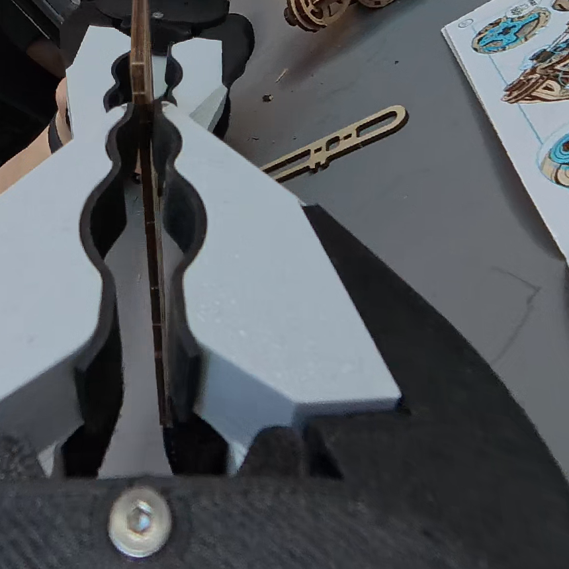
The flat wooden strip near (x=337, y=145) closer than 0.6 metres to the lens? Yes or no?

Yes

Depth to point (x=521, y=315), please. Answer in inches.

About 7.0 inches

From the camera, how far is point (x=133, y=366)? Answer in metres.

About 0.265 metres

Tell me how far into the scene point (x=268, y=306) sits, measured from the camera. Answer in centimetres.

About 8.2 centimetres

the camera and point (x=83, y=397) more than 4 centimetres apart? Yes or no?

Yes

